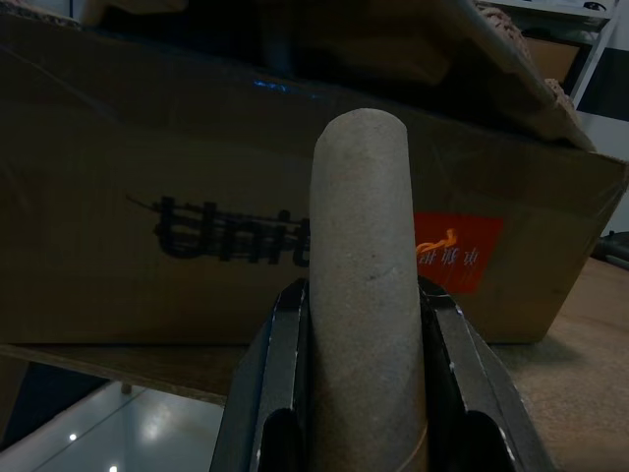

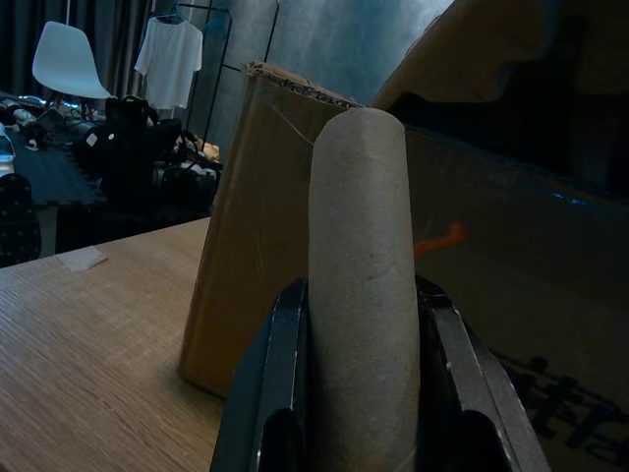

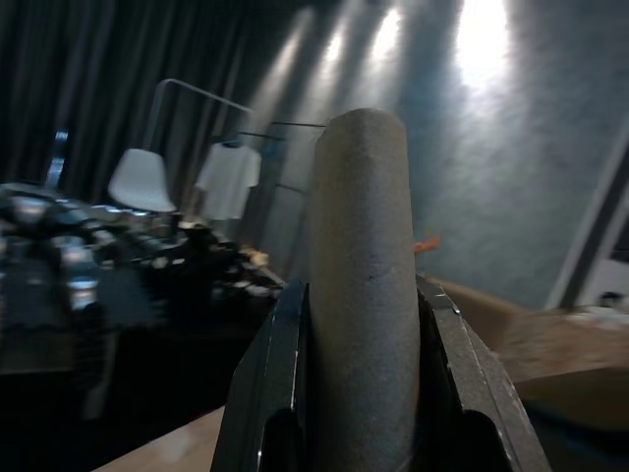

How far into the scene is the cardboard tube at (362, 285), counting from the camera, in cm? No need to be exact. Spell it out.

Eight centimetres

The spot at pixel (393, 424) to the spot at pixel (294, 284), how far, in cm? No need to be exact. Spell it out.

Four centimetres

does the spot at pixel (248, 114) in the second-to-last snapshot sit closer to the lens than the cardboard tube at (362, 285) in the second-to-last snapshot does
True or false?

False

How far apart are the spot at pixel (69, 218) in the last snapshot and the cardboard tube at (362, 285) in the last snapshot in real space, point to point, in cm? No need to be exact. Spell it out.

One hundred seventeen centimetres

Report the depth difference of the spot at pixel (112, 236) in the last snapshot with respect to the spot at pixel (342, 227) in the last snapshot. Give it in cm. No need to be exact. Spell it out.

One hundred two centimetres

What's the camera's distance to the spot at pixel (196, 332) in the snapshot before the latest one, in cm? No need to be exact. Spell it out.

Twenty-four centimetres

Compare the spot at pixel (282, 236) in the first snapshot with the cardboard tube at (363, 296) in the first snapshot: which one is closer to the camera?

The cardboard tube at (363, 296) in the first snapshot

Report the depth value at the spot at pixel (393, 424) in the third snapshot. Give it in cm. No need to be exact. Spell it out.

Seven centimetres

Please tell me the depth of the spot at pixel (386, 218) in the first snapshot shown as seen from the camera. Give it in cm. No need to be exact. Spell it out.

Nine centimetres

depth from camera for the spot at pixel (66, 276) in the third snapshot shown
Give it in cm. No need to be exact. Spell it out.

Eighty-two centimetres

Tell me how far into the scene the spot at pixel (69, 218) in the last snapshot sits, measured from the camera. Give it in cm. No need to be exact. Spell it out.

One hundred four centimetres

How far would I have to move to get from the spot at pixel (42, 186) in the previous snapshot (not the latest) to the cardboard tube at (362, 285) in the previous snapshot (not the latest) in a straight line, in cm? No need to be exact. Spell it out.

Ninety-one centimetres

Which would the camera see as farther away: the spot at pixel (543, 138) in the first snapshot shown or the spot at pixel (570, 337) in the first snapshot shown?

The spot at pixel (570, 337) in the first snapshot shown

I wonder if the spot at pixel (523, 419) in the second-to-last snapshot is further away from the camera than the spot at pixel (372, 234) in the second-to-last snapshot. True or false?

False

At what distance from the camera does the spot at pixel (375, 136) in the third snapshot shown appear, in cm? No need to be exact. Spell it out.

Nine centimetres

